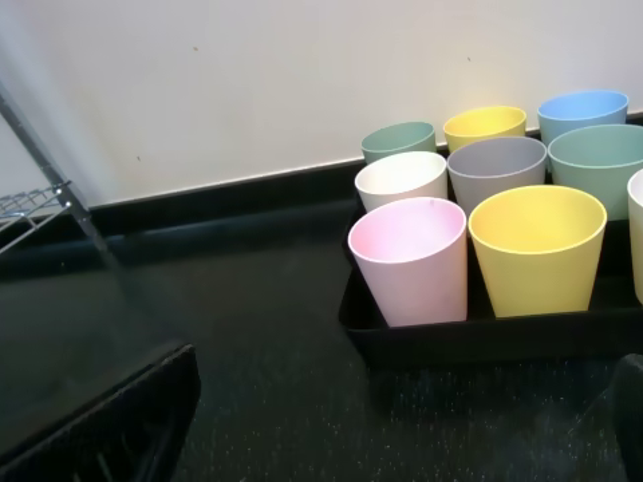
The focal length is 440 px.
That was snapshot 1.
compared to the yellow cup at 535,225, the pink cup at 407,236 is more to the left in this shot.
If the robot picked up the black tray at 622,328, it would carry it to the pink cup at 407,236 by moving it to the left in the frame.
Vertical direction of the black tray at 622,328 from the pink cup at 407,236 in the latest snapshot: down
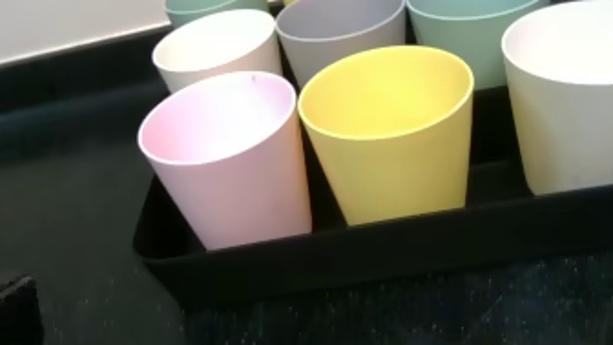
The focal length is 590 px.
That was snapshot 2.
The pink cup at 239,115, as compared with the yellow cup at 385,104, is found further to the left in the image.
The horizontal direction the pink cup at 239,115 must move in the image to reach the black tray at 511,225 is right.
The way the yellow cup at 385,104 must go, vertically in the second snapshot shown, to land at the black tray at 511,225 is down.
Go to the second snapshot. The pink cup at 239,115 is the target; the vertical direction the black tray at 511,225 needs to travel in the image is up.
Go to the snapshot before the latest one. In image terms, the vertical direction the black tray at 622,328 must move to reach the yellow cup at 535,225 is up.
